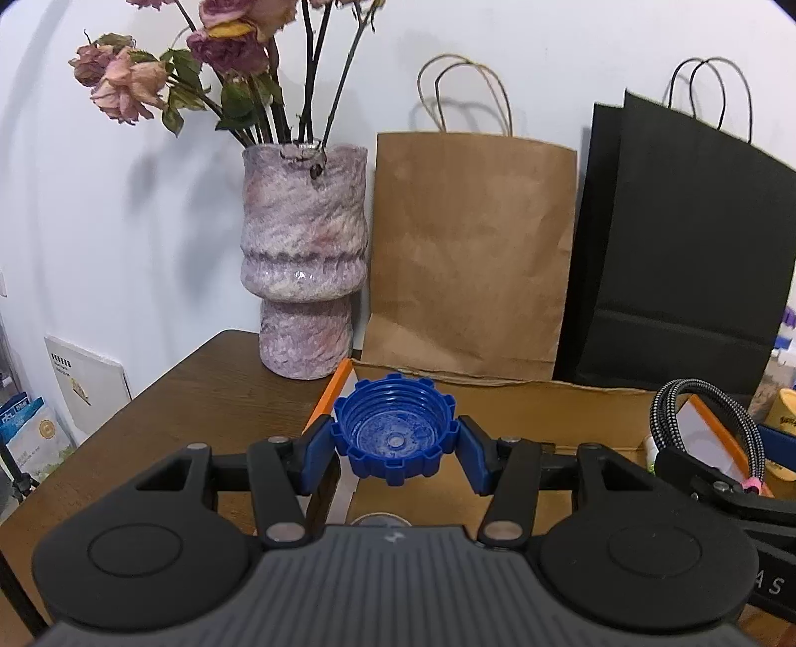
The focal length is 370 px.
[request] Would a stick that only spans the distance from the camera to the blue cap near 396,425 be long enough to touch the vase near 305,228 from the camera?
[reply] no
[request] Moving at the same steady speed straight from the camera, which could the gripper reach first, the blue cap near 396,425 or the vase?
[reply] the blue cap
